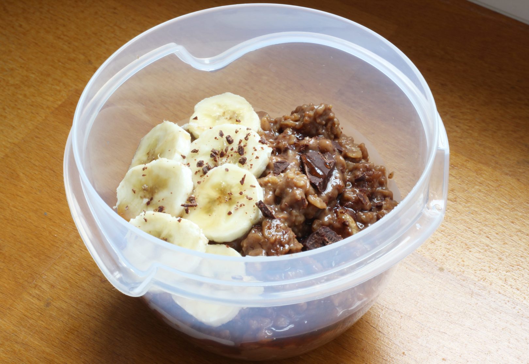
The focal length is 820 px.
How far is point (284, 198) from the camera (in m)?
0.346
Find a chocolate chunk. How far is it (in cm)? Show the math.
Location: (317, 169)
Opposite edges: (308, 151), (326, 187)
Size in the image = sqrt((326 - 308)**2 + (187 - 151)**2) = 40 px
True size ~ 1.8 cm
Depth = focal length * true size / size in the image = 820 * 1.8 / 40 = 36.9 cm
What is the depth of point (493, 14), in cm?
46.9
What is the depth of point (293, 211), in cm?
34.4
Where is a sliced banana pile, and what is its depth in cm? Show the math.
Location: (197, 195)
Opposite edges: (181, 305), (213, 97)
Size in the image = sqrt((213 - 181)**2 + (305 - 97)**2) = 210 px
True size ~ 9.0 cm
Depth = focal length * true size / size in the image = 820 * 9.0 / 210 = 35.1 cm
